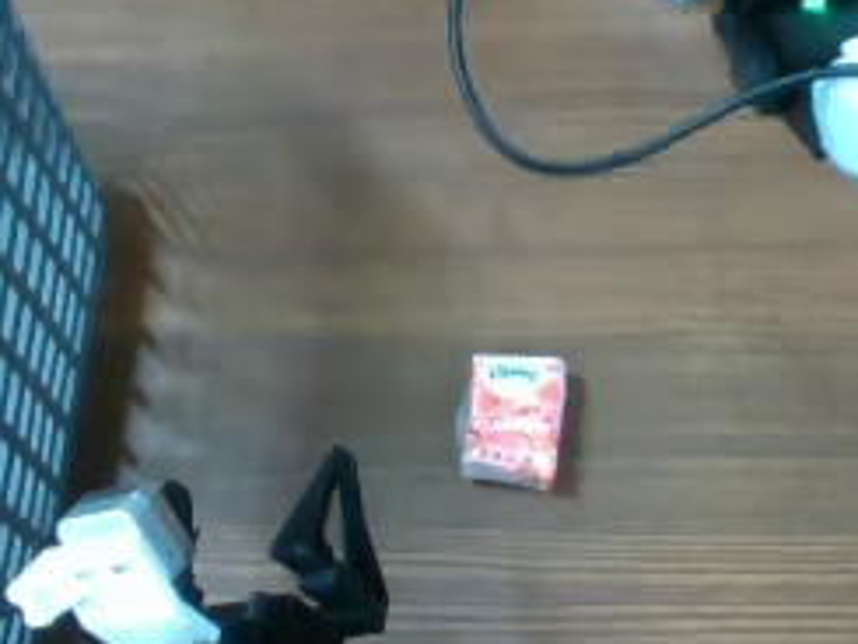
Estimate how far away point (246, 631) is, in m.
0.71
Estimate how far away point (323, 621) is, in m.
0.74
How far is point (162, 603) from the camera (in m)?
0.72
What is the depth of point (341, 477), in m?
0.76
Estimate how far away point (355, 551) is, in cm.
75.2
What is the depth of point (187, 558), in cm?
80.2
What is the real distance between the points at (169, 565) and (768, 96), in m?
0.38
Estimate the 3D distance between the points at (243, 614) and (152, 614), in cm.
5.2
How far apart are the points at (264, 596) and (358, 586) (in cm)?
4.6
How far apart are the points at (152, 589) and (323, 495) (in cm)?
8.7
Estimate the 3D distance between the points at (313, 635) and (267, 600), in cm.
3.8
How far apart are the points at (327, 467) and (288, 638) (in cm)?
8.5
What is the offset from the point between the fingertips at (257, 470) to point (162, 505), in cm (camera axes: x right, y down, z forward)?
-4.8, 1.7, 0.3
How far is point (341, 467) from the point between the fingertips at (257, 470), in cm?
5.3
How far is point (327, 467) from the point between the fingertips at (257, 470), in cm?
5.6
